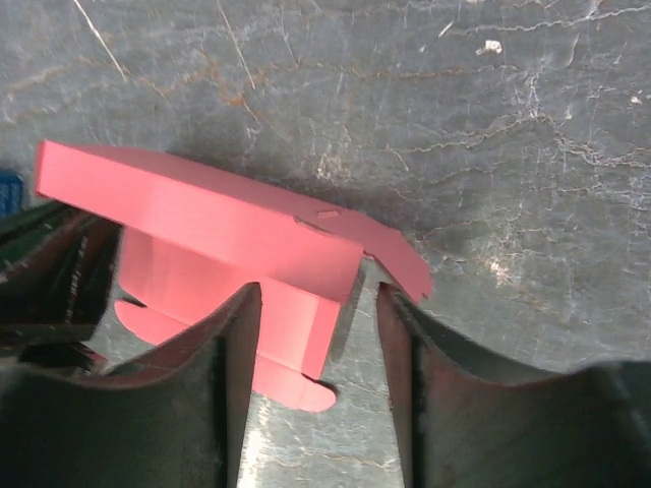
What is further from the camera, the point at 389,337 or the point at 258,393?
the point at 258,393

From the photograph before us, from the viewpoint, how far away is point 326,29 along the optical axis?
20.2cm

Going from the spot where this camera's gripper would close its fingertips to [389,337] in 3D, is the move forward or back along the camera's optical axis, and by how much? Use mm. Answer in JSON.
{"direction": "back", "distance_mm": 29}

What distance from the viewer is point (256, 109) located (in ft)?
0.727

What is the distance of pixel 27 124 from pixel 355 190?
0.240 m

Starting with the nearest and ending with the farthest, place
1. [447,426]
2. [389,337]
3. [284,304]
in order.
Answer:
[447,426] → [389,337] → [284,304]

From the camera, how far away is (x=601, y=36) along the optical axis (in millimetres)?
168

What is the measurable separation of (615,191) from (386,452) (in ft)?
0.605

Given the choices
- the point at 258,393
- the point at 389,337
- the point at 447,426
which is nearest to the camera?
the point at 447,426

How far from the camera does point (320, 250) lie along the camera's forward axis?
0.478 ft

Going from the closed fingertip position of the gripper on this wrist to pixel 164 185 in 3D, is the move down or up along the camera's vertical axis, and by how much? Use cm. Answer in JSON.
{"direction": "up", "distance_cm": 4.1}

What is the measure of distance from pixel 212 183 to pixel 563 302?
17.4 centimetres

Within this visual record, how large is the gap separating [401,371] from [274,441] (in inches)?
7.47

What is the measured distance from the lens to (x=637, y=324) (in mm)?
183

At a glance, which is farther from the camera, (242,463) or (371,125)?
(242,463)

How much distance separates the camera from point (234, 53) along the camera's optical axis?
0.721 feet

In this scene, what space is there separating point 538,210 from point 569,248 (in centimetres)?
2.3

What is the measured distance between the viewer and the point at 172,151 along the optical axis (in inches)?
9.58

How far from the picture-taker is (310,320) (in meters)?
0.232

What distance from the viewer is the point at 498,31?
0.179m

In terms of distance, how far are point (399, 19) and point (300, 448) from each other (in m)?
0.253

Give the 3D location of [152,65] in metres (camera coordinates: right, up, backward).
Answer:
(-0.103, 0.108, -0.237)

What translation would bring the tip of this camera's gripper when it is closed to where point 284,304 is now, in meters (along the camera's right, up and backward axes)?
(-0.021, -0.017, -0.086)

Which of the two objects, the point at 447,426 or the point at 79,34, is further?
the point at 79,34

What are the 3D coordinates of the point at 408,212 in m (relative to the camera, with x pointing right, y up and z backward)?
(0.044, 0.016, -0.206)

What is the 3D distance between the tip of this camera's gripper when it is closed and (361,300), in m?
0.078

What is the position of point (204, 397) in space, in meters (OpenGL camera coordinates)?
(-0.023, -0.029, -0.076)
